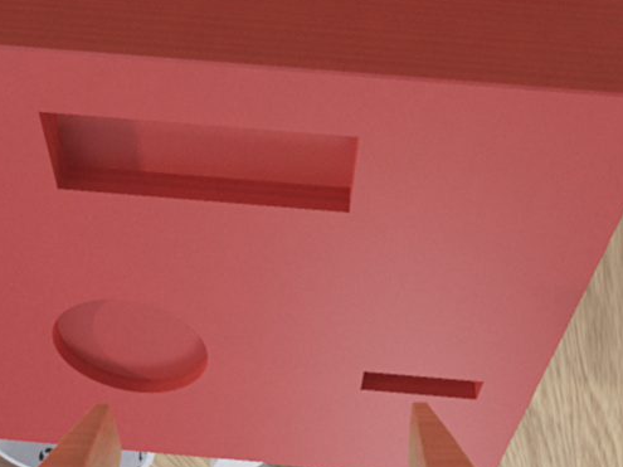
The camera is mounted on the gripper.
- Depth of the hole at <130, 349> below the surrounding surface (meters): 0.005 m
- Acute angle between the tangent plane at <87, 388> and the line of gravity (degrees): 90 deg
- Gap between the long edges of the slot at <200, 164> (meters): 0.020 m
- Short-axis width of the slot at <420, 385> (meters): 0.009 m
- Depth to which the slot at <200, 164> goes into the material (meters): 0.008 m
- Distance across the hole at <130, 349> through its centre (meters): 0.041 m
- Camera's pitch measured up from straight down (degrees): 45 deg
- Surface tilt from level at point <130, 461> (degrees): 84 deg
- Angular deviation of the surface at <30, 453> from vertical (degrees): 6 deg
